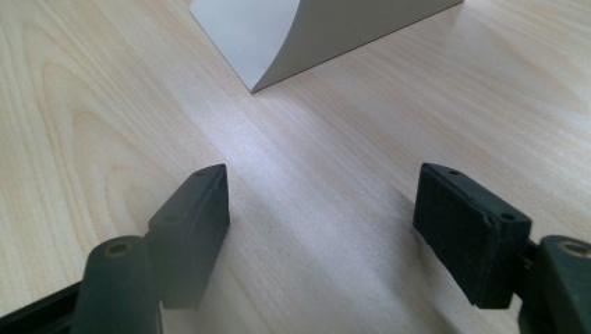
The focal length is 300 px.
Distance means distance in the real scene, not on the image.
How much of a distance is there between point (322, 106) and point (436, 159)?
2.06 inches

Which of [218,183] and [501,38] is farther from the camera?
[501,38]

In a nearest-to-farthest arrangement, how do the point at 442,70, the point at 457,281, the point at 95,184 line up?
the point at 457,281 < the point at 95,184 < the point at 442,70

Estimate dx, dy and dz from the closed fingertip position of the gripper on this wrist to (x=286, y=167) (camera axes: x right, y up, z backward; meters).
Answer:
(-0.012, 0.006, -0.007)

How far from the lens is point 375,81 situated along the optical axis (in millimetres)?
142

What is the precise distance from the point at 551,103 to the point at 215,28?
0.165 meters

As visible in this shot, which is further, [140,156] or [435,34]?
[435,34]

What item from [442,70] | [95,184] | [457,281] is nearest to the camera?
[457,281]

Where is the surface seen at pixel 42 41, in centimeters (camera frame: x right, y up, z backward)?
(-13.6, 6.8, -16.2)

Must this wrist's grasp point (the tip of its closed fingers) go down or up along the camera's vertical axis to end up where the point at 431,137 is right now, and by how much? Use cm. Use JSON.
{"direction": "up", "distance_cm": 1.9}

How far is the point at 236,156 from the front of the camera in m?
0.122

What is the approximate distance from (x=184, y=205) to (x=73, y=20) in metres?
0.169

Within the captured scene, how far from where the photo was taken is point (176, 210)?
0.224ft

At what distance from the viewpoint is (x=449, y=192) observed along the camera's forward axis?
7.5cm

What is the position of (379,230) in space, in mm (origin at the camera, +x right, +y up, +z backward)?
(30, -22, -106)

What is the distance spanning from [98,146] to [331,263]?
106 millimetres

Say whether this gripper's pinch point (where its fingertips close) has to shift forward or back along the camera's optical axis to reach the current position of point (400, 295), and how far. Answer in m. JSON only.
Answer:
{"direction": "back", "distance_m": 0.017}

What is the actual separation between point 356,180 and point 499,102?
0.079 metres

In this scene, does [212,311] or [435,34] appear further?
[435,34]

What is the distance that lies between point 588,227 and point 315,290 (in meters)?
0.098

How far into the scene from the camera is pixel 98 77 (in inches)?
5.78

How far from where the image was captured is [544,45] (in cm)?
15.3

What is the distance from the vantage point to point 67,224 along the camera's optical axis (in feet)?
0.357

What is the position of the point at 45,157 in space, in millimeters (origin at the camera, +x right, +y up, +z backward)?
(-103, 4, -124)

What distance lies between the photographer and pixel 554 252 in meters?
0.058

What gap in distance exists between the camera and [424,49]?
0.502 ft

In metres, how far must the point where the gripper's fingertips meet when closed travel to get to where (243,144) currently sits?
0.036
